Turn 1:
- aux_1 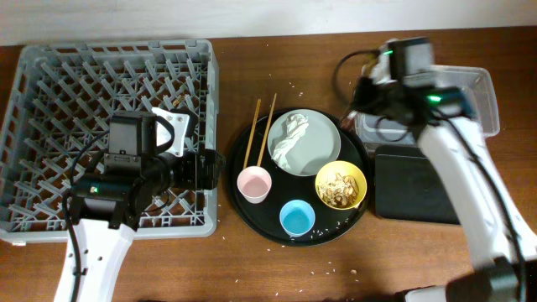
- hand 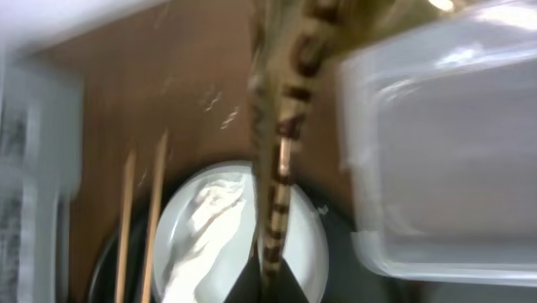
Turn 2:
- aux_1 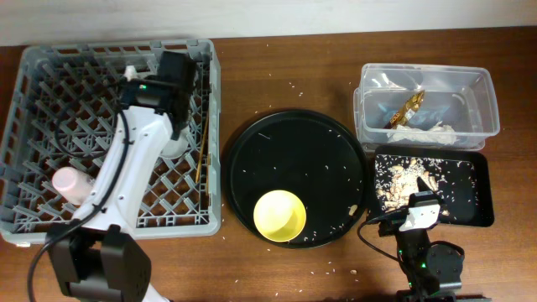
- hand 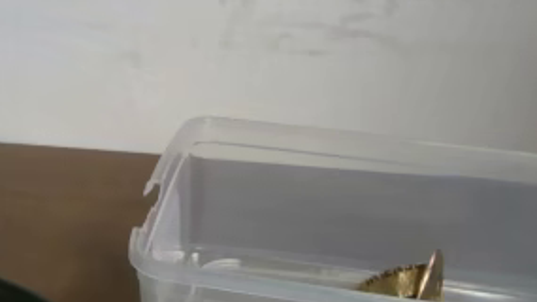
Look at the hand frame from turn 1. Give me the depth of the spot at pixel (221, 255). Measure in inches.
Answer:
13.0 inches
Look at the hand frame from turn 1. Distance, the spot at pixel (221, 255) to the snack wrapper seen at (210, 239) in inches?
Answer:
0.8 inches
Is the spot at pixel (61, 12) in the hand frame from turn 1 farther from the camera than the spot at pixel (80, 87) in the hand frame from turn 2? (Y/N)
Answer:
N
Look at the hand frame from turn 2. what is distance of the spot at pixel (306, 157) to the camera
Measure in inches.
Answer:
17.0 inches
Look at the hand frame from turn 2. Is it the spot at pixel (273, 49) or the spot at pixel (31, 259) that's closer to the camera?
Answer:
The spot at pixel (31, 259)
